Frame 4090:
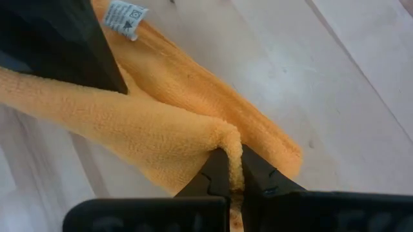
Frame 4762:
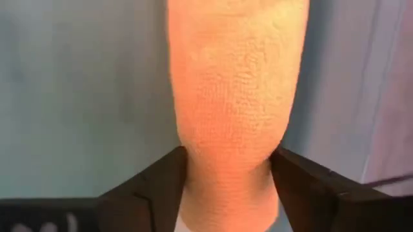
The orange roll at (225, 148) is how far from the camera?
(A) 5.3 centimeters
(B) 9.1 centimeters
(B) 9.1 centimeters
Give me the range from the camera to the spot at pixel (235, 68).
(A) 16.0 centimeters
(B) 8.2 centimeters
(B) 8.2 centimeters
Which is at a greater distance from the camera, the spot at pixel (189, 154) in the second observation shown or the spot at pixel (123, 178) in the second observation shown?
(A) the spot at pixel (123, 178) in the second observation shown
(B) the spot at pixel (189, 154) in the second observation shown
(A) the spot at pixel (123, 178) in the second observation shown
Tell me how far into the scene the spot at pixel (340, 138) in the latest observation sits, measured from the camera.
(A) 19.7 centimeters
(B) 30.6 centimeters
(A) 19.7 centimeters
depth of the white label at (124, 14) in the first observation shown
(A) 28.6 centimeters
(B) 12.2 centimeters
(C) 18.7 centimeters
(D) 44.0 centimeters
(B) 12.2 centimeters
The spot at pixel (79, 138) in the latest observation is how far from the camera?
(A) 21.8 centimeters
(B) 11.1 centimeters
(B) 11.1 centimeters
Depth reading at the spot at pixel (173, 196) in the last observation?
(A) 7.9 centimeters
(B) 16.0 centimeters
(A) 7.9 centimeters
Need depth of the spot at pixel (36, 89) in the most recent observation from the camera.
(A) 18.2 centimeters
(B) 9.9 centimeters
(B) 9.9 centimeters
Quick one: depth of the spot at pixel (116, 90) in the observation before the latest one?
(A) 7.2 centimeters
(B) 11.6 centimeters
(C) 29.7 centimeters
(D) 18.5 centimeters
(B) 11.6 centimeters
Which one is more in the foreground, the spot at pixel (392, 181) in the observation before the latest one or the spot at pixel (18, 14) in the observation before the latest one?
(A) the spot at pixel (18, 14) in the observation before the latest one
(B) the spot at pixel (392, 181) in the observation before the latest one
(A) the spot at pixel (18, 14) in the observation before the latest one
